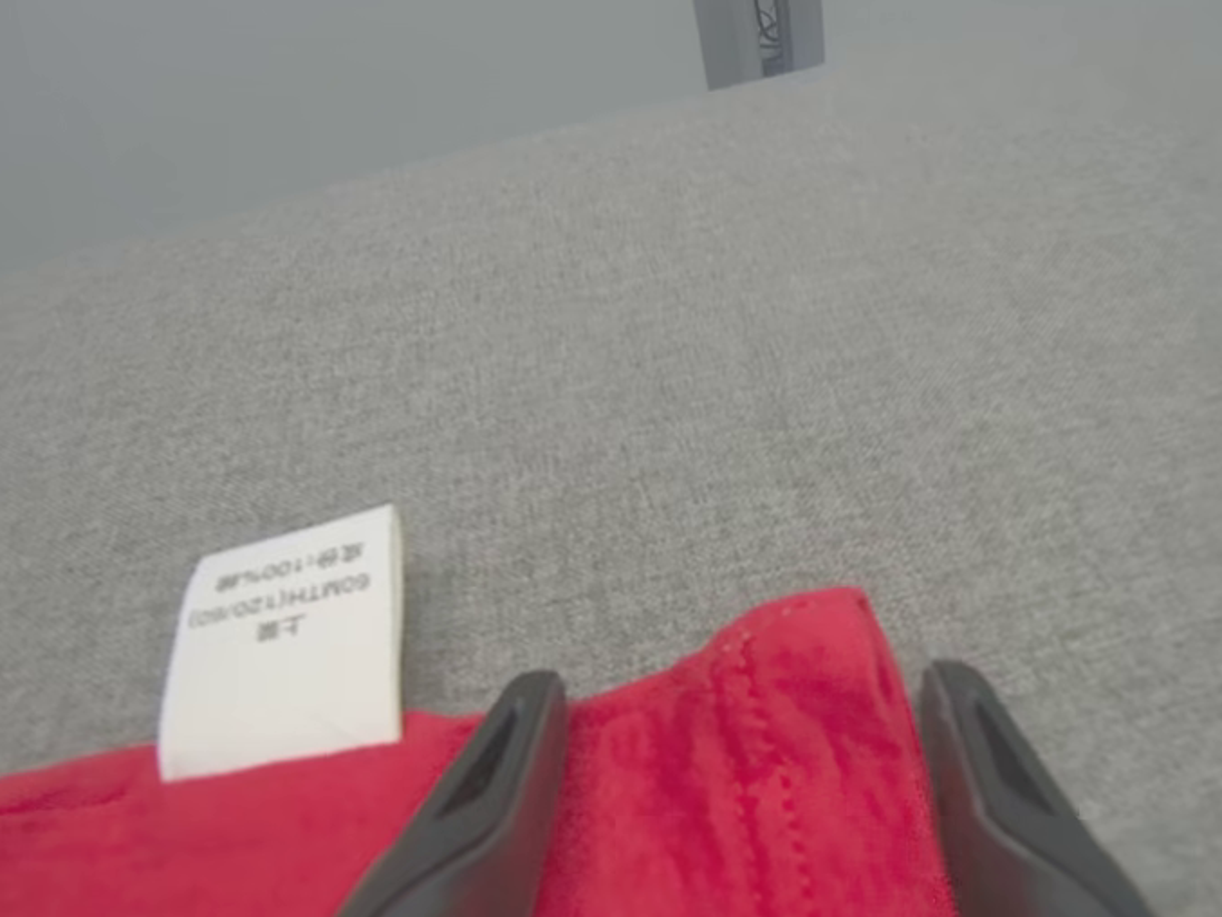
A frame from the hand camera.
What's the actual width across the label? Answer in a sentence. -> It's about 2.7cm across.
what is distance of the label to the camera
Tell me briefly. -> Depth: 10.1cm.
